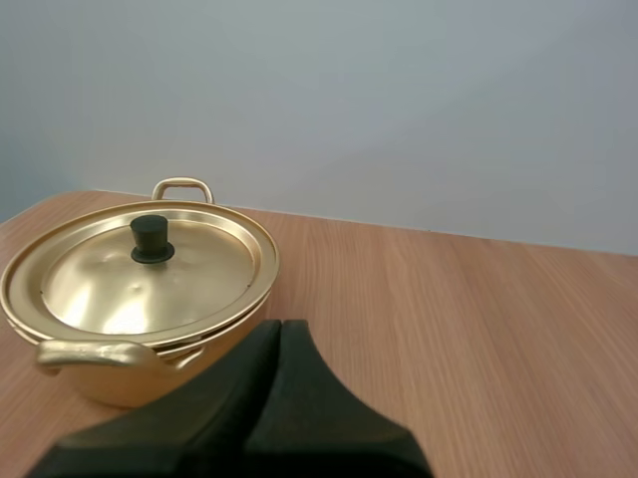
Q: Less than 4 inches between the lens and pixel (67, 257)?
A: No
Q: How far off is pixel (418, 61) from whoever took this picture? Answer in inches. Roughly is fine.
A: 16 inches
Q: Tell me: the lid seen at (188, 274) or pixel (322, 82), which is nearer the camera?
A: The lid seen at (188, 274)
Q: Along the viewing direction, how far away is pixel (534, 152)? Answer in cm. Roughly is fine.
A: 45 centimeters
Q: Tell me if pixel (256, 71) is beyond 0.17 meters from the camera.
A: Yes
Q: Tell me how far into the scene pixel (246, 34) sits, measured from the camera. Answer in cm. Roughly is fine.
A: 40 centimeters
